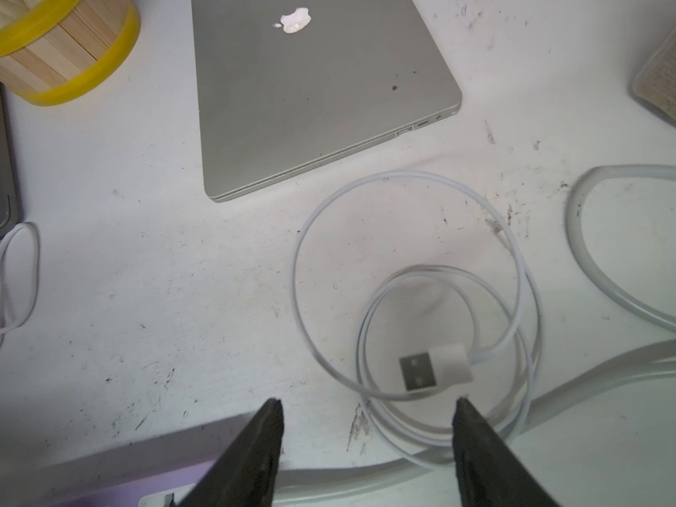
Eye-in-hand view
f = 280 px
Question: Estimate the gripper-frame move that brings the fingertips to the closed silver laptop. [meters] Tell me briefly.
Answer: 0.042 meters to the left, 0.097 meters up and 0.216 meters forward.

